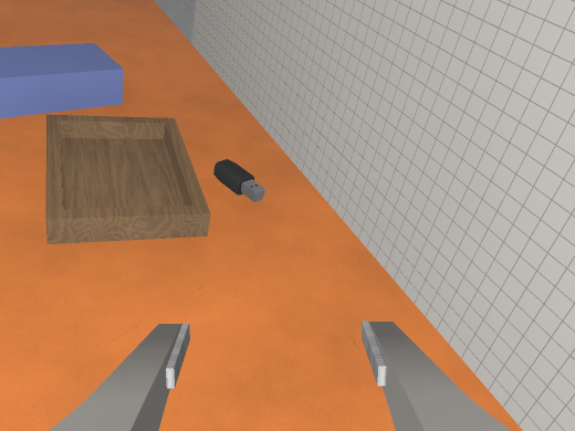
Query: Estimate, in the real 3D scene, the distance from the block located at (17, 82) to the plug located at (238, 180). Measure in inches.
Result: 6.0
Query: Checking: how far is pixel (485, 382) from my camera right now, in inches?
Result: 12.8
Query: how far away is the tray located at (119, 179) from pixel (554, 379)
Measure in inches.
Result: 10.0
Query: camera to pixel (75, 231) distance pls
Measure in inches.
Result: 10.0
